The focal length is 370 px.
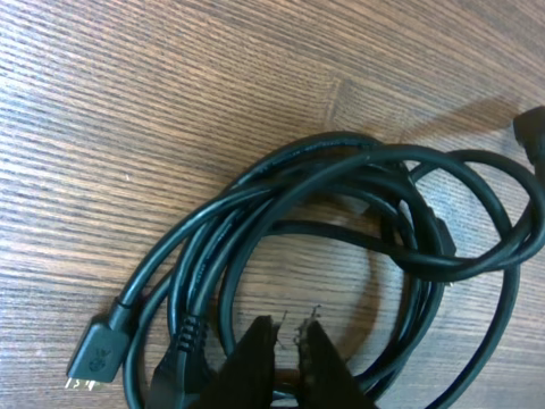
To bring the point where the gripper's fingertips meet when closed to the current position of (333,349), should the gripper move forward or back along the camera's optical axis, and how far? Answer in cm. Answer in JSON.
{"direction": "back", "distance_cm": 2.1}

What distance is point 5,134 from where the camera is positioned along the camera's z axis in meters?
0.114

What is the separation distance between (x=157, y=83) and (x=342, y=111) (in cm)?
7.2

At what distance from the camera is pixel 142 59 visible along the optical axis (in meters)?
0.122

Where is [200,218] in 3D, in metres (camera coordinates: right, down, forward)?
(-0.023, 0.005, 0.119)

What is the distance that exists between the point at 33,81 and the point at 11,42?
1.1cm

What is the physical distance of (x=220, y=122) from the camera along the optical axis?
0.440ft

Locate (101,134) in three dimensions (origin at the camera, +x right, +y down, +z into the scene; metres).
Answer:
(-0.055, -0.023, 0.122)

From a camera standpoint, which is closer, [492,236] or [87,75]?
[87,75]

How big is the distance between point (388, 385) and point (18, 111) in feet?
0.624

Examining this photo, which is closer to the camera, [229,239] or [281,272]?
[229,239]

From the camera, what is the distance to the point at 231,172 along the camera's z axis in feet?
0.456

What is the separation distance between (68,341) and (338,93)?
0.135 meters

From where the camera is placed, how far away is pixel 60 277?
0.126m

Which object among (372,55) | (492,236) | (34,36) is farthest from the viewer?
(492,236)

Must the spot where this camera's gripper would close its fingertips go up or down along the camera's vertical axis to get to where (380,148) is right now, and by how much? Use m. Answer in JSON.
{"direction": "up", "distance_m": 0.053}

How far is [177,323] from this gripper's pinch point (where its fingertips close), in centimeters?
4.9

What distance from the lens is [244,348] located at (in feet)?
0.245

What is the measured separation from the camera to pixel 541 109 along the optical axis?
168mm

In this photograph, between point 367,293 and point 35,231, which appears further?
point 367,293

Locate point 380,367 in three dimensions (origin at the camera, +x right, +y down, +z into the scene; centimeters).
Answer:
(5.1, 7.7, 17.0)

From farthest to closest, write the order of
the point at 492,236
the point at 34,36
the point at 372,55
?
the point at 492,236, the point at 372,55, the point at 34,36

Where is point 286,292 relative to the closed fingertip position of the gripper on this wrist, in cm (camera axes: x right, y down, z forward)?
(0.2, 0.3, 6.2)

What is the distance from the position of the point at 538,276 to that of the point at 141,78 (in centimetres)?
24.2

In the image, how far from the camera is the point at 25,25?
110 millimetres

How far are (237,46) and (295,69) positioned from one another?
0.077 ft

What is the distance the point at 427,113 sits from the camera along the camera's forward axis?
0.540ft
